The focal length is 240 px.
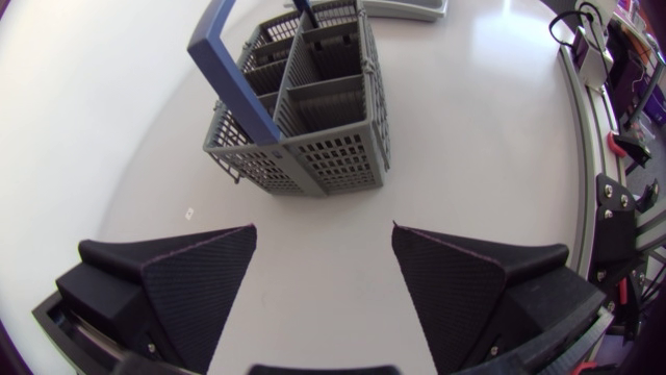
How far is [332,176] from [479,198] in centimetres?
15.6

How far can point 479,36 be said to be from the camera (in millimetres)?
300

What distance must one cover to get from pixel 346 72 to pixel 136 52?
0.58 metres

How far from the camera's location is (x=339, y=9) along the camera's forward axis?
10.24 inches

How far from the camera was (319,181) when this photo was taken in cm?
22.9

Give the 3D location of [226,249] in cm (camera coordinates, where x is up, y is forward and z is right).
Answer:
(-3.1, 8.2, -3.7)

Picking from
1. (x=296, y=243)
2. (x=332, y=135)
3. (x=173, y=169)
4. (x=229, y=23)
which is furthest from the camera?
(x=229, y=23)

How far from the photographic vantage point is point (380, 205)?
0.790 ft

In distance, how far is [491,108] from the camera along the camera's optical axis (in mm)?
241

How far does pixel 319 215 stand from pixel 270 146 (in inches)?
4.58

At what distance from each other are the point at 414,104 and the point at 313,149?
0.571 ft

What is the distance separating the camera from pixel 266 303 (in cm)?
23.0

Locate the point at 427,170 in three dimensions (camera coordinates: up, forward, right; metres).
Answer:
(0.000, 0.240, 0.113)

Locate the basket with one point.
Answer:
(312, 124)

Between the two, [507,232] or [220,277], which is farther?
[507,232]

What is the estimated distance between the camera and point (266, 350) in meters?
0.20

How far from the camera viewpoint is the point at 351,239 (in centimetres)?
23.5

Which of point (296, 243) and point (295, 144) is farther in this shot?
point (296, 243)
